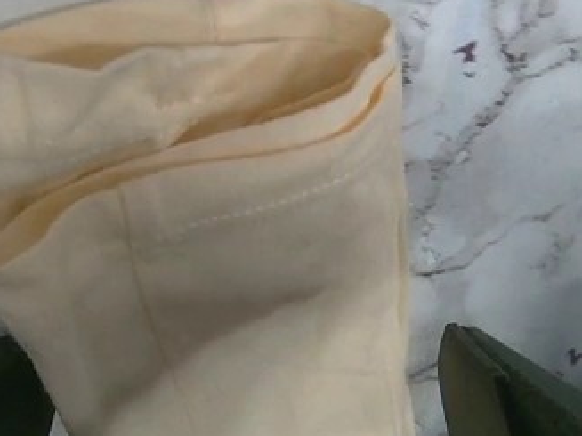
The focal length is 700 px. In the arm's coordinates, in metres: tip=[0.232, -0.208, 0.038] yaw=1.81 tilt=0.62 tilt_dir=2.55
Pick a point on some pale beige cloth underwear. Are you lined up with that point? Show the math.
Pale beige cloth underwear: pixel (161, 196)
Where the gripper would land if lowered vertically: (235, 327)
Error right in the image ≈ -0.015 m
Error up in the image ≈ 0.034 m
Image right, in the arm's axes = (cos(yaw), sin(yaw)) = (cos(1.81), sin(1.81)) = (-0.237, 0.972)
Image up, in the arm's axes = (-sin(yaw), cos(yaw)) = (-0.972, -0.237)
Move = error right * image right + error up * image up = -0.015 * (-0.237, 0.972) + 0.034 * (-0.972, -0.237) = (-0.029, -0.023) m
Target = tip + move = (0.232, -0.208) + (-0.029, -0.023) = (0.203, -0.231) m
Length of the move = sqrt((-0.029)^2 + (-0.023)^2) = 0.037 m
Lined up (within 0.02 m)? 0.037 >= 0.02, so no
